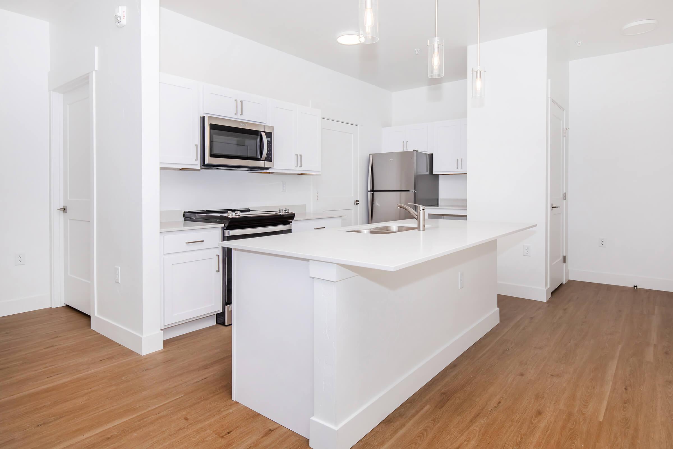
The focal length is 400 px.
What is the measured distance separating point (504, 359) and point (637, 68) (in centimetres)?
388

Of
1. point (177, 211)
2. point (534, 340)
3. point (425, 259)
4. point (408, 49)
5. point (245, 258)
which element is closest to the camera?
point (425, 259)

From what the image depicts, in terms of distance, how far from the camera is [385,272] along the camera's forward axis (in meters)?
1.94

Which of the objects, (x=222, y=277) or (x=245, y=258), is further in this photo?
(x=222, y=277)

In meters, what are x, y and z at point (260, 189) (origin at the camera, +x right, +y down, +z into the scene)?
(-0.82, -0.38, 4.31)

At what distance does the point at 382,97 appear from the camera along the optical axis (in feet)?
19.7

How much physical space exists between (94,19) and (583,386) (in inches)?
163

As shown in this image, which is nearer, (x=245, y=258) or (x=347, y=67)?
(x=245, y=258)

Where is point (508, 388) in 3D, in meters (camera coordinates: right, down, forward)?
(0.95, 0.91, 2.23)

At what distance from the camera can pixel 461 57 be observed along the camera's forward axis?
4.63m

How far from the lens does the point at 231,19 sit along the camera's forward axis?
3643 mm

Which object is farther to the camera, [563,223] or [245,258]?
[563,223]

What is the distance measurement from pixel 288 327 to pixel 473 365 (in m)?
1.34

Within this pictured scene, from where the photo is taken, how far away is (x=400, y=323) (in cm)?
206

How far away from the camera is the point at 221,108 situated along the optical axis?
348cm

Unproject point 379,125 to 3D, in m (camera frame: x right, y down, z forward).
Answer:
(0.64, -1.48, 5.96)

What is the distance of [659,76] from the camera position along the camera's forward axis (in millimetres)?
4324

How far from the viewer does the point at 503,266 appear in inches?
170

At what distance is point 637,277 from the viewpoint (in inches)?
179

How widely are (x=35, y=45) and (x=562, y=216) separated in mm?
5629

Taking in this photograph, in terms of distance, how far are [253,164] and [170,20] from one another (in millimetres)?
1409

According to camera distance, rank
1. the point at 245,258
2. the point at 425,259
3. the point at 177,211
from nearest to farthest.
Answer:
the point at 425,259 → the point at 245,258 → the point at 177,211

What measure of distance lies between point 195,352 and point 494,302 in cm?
233
